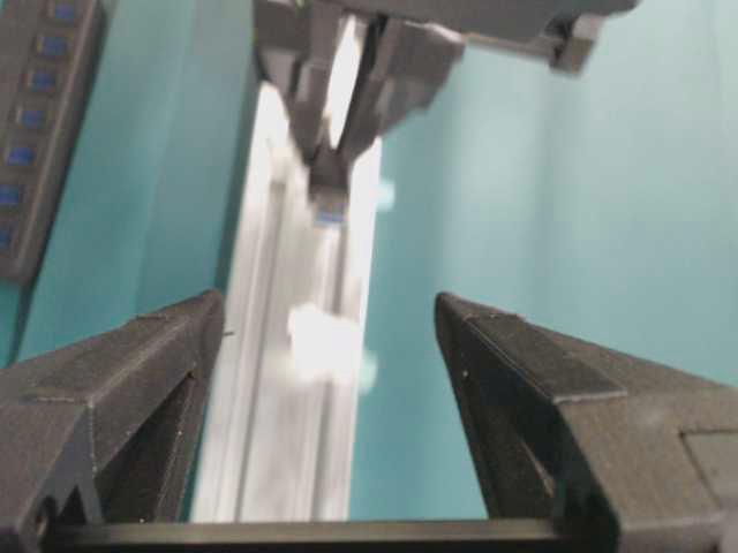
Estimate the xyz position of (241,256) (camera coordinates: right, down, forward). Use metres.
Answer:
(-0.049, -0.007, 0.324)

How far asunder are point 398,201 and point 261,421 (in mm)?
132

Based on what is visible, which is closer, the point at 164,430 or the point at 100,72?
the point at 164,430

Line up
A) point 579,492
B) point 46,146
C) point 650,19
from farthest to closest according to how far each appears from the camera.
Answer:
point 650,19, point 46,146, point 579,492

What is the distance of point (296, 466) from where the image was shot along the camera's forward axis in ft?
0.961

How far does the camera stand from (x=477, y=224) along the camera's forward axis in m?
0.366

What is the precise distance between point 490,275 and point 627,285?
7.0cm

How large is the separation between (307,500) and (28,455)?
8.86 inches

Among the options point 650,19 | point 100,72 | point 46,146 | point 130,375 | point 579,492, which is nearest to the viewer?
point 579,492

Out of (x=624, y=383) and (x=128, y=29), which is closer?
(x=624, y=383)

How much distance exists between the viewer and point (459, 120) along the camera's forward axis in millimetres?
387

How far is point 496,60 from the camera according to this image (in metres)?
0.403

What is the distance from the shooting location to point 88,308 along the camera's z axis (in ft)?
1.074

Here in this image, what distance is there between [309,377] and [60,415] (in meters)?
0.227

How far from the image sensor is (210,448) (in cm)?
29.2

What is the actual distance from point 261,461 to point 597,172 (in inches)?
9.00

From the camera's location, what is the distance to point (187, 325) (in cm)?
12.6

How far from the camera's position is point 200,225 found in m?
0.348

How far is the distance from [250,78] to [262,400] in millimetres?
173

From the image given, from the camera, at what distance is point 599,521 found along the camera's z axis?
0.072m

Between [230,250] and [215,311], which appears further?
[230,250]

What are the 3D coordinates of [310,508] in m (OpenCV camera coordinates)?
(-0.017, 0.093, 0.288)

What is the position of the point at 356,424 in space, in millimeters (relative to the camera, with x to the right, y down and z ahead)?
(1, 67, 324)
